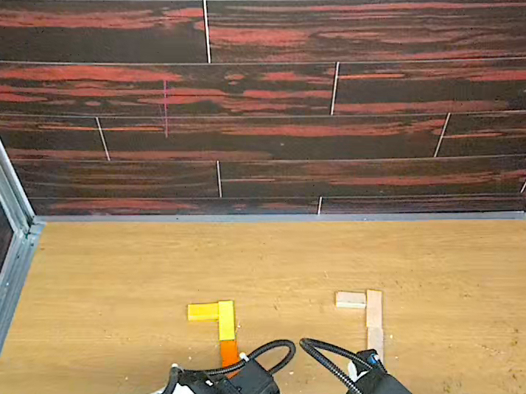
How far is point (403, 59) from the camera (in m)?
0.944
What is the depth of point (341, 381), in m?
0.604
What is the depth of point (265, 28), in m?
0.893
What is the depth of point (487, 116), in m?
1.043
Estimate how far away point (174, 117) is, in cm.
103.0
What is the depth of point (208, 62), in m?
0.942
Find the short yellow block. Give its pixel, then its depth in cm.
(199, 313), 103.5 cm
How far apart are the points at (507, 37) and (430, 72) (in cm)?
13.0
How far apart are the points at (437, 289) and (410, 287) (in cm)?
5.4
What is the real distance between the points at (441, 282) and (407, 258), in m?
0.088
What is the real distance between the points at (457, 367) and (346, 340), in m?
0.206
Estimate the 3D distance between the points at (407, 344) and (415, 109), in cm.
44.3
